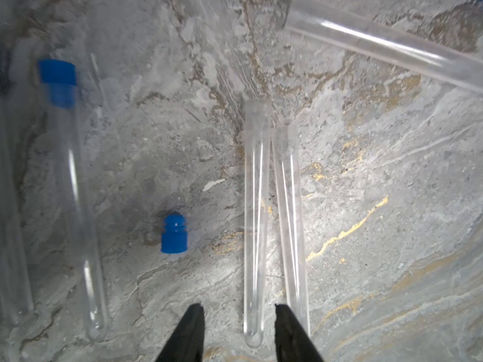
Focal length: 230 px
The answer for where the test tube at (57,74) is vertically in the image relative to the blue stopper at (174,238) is up.
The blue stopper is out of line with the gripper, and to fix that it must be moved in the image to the right.
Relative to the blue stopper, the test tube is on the left in the image.
